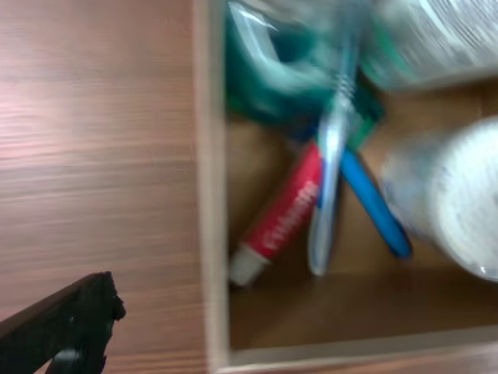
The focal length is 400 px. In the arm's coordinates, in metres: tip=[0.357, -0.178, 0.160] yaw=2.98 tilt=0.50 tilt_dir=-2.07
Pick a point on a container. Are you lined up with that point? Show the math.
Container: pixel (478, 186)
Where the gripper would land: (264, 210)
Error right in the image ≈ 0.101 m
Error up in the image ≈ 0.020 m
Image right, in the arm's axes = (cos(yaw), sin(yaw)) = (cos(2.98), sin(2.98)) = (-0.987, 0.161)
Image up, in the arm's axes = (-sin(yaw), cos(yaw)) = (-0.161, -0.987)
Move = error right × image right + error up × image up = 0.101 × (-0.987, 0.161) + 0.020 × (-0.161, -0.987) = (-0.103, -0.003) m
Goal = tip + move = (0.357, -0.178) + (-0.103, -0.003) = (0.254, -0.181) m
Distance to move = √((-0.103)² + (-0.003)²) = 0.103 m
Lined up (within 0.02 m)? 0.103 ≥ 0.02, so no
